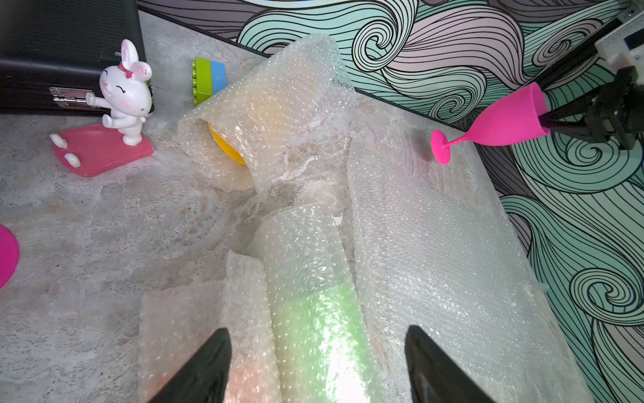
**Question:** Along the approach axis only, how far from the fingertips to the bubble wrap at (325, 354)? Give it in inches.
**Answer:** About 2.1 inches along the axis.

